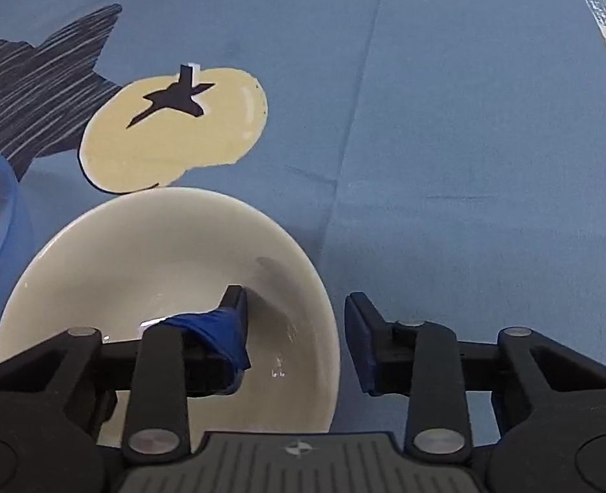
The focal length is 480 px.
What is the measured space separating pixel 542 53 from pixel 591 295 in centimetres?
16.7

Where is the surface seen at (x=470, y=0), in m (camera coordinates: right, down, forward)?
(0.120, -0.170, 0.297)

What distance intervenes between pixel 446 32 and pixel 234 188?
17.1 cm

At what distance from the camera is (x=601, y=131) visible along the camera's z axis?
22.6 cm

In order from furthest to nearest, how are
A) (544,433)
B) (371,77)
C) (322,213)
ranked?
1. (371,77)
2. (322,213)
3. (544,433)

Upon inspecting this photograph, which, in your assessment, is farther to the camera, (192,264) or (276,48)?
(276,48)

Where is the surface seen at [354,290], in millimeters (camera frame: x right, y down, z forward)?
(21, 18, 194)

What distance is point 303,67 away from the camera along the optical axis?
0.269 meters

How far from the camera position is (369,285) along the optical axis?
19.5 cm

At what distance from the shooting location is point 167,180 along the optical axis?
23.3cm

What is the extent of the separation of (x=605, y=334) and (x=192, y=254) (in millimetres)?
164

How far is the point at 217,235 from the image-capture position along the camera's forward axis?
14.6 cm

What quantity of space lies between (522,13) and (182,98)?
9.35 inches

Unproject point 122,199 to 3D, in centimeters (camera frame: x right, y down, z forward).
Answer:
(-5.5, -1.4, 14.2)

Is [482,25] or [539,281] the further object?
[482,25]

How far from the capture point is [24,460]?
0.050m

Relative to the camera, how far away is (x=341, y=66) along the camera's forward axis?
0.878ft

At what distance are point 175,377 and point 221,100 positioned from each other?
211 mm

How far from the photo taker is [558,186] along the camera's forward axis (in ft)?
0.693

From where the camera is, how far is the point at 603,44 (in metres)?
0.266

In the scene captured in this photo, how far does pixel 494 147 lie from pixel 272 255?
0.148 meters

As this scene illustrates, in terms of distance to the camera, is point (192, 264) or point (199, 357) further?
point (192, 264)

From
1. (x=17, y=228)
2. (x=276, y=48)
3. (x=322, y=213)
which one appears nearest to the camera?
(x=17, y=228)
